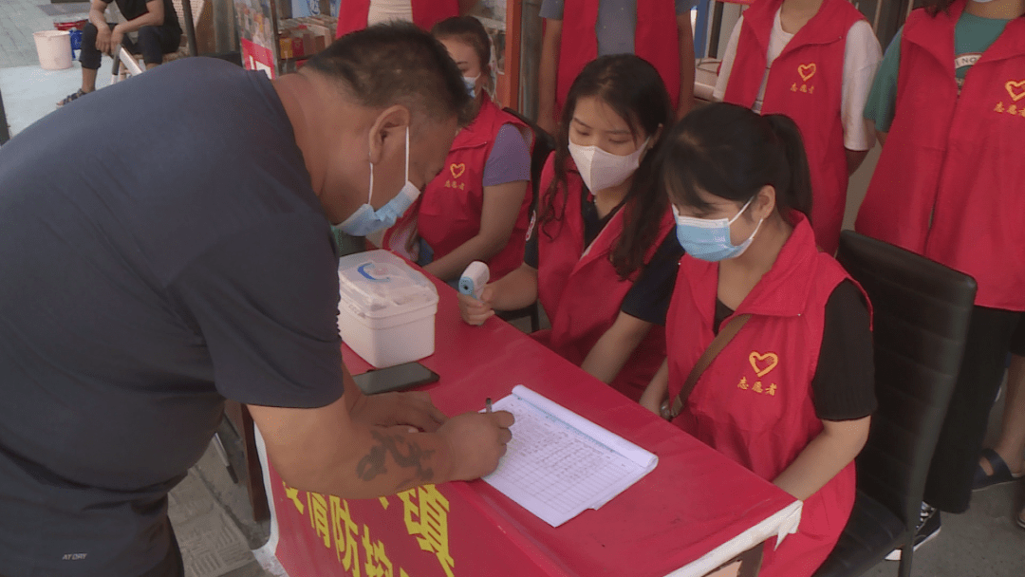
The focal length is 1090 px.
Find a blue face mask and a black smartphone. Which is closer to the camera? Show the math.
Blue face mask: pixel (384, 213), depth: about 152.8 cm
Black smartphone: pixel (395, 379), depth: about 187.4 cm
Comparison: 152.8 < 187.4
Answer: blue face mask
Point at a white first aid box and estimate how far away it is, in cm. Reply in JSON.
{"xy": [385, 308], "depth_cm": 190.2}
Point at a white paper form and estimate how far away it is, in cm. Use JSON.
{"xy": [562, 460], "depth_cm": 164.8}
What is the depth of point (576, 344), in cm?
227.7
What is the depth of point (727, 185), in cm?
174.8
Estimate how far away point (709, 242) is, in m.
1.790
